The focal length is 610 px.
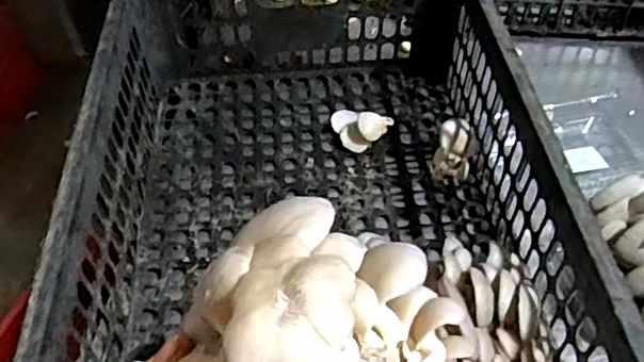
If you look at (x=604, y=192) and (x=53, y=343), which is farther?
(x=604, y=192)

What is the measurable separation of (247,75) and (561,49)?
1.471 ft

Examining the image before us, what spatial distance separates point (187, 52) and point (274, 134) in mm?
155

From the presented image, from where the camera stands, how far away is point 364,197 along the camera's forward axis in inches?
26.21

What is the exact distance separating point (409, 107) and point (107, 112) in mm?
372

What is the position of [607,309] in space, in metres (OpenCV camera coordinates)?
(0.191, 0.086, 0.407)

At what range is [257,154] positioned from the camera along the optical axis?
71.4cm

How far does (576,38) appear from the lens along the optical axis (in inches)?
34.16

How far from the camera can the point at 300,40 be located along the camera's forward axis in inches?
30.44

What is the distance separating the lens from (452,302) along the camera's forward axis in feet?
0.846

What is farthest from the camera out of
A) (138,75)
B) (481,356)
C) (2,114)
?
(2,114)

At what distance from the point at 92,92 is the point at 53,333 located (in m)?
0.230

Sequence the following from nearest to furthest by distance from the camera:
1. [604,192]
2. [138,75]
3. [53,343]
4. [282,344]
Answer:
[282,344] < [53,343] < [604,192] < [138,75]

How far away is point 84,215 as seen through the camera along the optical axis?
0.475 m

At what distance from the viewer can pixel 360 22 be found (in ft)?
2.468

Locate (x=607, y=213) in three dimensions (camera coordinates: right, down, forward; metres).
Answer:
(0.262, 0.030, 0.558)

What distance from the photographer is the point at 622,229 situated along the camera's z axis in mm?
542

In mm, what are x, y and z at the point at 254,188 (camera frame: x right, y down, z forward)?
(-76, 9, 682)

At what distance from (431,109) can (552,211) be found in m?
0.301

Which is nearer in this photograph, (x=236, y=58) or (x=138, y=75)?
(x=138, y=75)

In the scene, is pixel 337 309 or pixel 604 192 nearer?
pixel 337 309

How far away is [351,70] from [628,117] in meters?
0.353

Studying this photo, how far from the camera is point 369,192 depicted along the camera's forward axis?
0.672 metres
